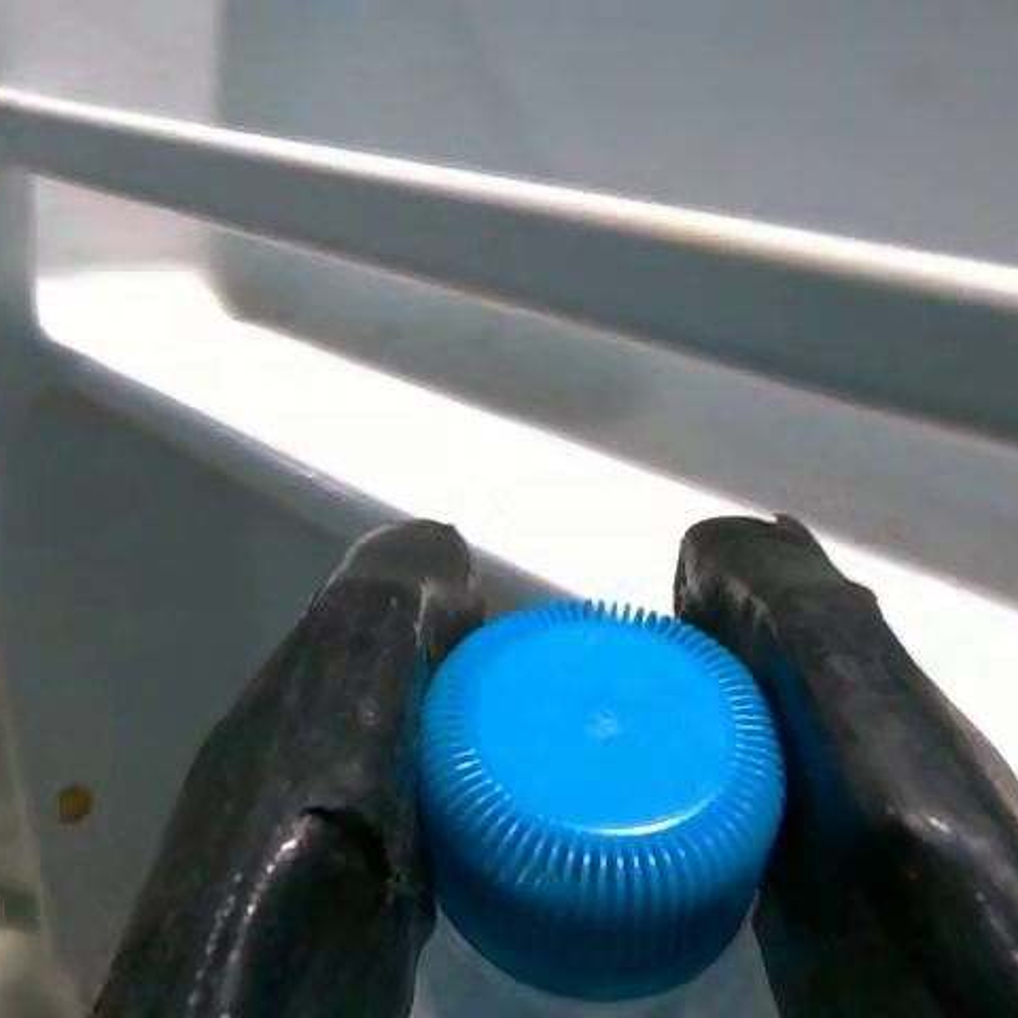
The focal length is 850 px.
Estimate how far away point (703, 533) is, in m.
0.09
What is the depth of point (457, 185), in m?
0.13
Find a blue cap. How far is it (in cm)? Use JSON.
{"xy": [599, 787], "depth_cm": 6.3}
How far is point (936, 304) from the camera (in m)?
0.09
